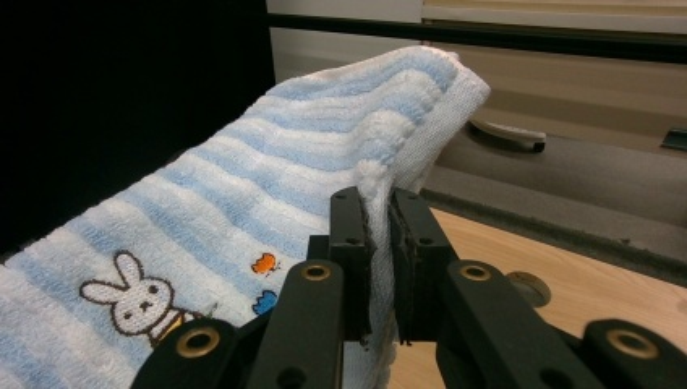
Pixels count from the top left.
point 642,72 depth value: 40.8 in
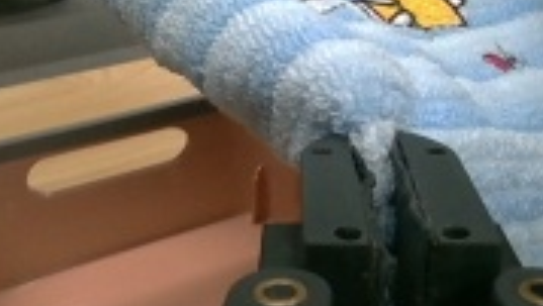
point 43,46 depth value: 66.9 in
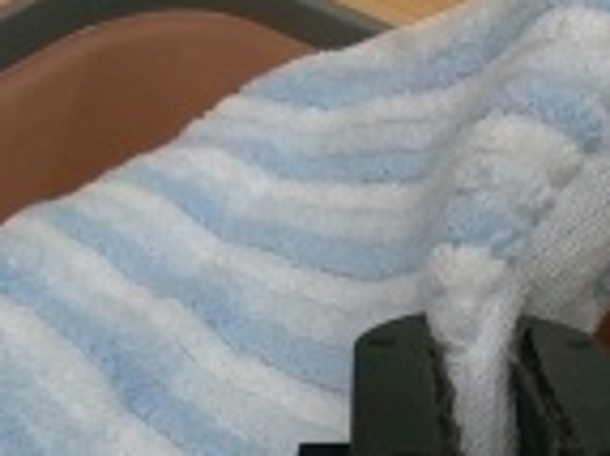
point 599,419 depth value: 3.1 in
